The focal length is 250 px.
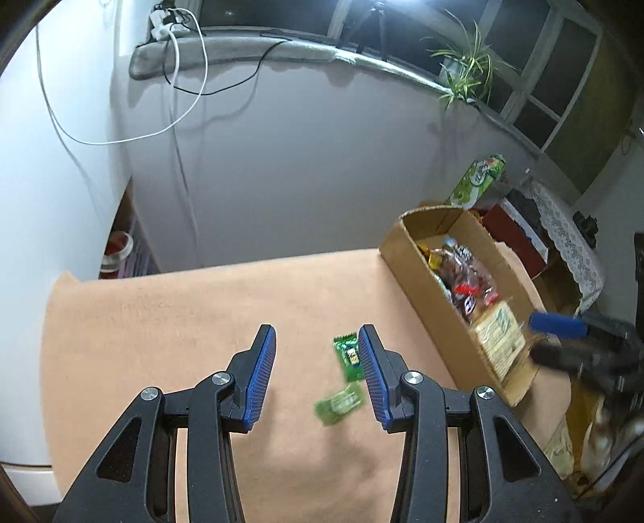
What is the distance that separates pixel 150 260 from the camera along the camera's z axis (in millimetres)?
695

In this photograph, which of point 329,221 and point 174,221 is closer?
point 174,221

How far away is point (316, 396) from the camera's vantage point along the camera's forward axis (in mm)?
200

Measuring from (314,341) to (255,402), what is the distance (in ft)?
0.51

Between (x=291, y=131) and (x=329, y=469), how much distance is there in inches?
24.59

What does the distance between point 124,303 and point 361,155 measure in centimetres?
65.4

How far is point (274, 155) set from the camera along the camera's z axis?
0.57 m

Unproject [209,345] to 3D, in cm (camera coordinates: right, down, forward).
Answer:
(-9.8, 7.1, 20.1)

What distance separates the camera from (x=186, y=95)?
0.37 meters

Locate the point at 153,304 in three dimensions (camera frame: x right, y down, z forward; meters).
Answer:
(-0.163, 0.037, 0.204)

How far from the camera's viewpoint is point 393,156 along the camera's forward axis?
66.9 cm

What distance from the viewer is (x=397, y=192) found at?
806 mm

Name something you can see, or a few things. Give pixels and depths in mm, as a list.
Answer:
- snack-filled cardboard box (459, 322): 209 mm

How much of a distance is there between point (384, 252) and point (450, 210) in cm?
13.2

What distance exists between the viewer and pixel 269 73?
390 millimetres

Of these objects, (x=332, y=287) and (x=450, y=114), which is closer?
(x=332, y=287)

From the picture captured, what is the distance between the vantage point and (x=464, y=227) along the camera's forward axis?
0.34 metres

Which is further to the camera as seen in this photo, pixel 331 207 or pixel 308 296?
pixel 331 207
